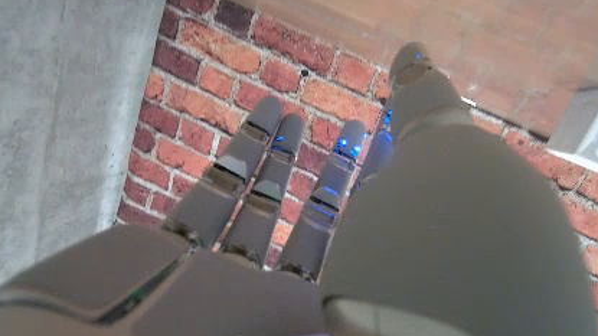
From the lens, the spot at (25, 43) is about 60 cm away.
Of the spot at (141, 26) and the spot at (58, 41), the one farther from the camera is the spot at (141, 26).
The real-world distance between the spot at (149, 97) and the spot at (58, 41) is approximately 21 cm.
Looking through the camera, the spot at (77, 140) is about 77 cm away.
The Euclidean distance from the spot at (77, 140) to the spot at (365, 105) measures 66 cm.
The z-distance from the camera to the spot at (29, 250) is 75 cm.
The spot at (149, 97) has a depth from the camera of 83 cm.
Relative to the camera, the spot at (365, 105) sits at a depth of 72 cm.
